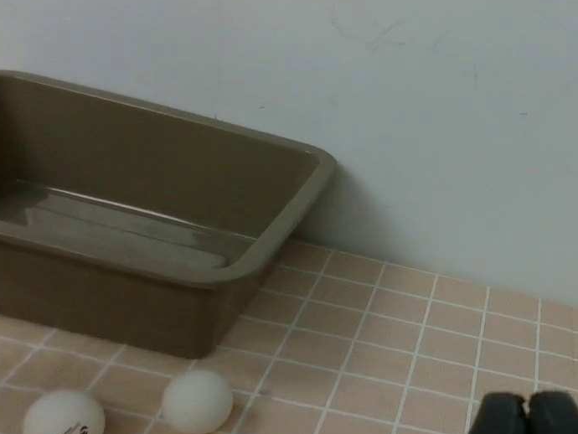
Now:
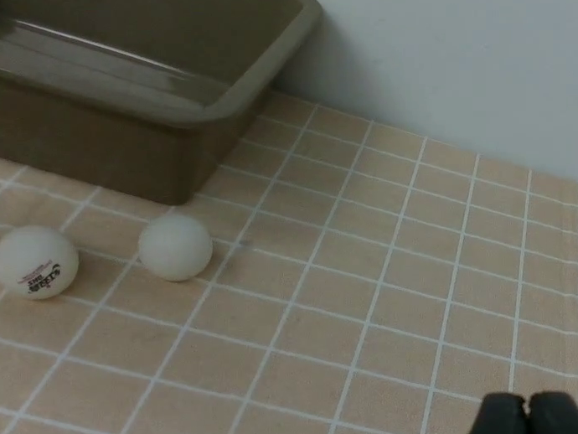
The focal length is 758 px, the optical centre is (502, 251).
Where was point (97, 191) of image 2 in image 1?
[122, 349]
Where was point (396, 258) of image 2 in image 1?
[412, 398]
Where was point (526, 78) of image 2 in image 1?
[530, 214]
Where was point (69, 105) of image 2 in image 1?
[99, 271]
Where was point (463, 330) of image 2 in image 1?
out of view
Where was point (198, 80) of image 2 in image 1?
[220, 234]
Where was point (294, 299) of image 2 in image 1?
out of view
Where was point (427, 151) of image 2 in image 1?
[439, 287]
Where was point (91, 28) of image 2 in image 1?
[121, 191]
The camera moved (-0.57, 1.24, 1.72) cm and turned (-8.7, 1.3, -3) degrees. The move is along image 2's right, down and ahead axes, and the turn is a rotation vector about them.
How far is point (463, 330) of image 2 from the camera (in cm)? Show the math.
In image 1: out of view, so can't triangulate
Depth ≈ 49.5 cm
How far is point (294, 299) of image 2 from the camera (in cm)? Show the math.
In image 1: out of view, so can't triangulate
Depth ≈ 47.3 cm
